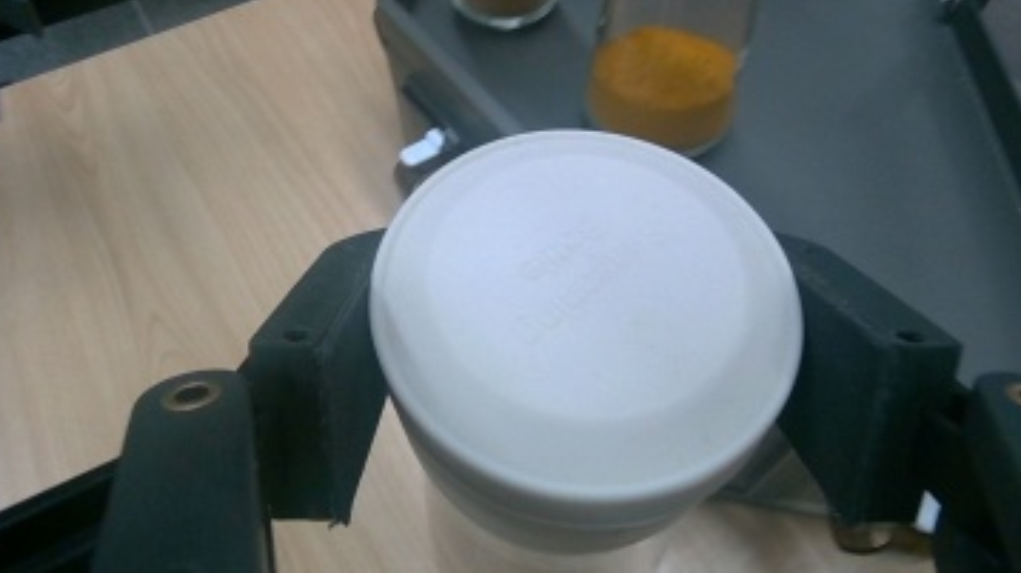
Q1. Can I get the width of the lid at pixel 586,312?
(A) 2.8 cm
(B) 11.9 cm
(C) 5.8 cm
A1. C

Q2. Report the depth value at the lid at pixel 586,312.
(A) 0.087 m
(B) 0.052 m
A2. A

